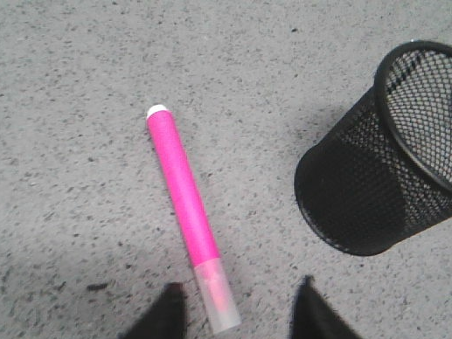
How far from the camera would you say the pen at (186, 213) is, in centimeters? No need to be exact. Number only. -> 23
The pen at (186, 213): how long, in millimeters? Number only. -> 130
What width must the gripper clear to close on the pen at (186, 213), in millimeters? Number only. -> 16
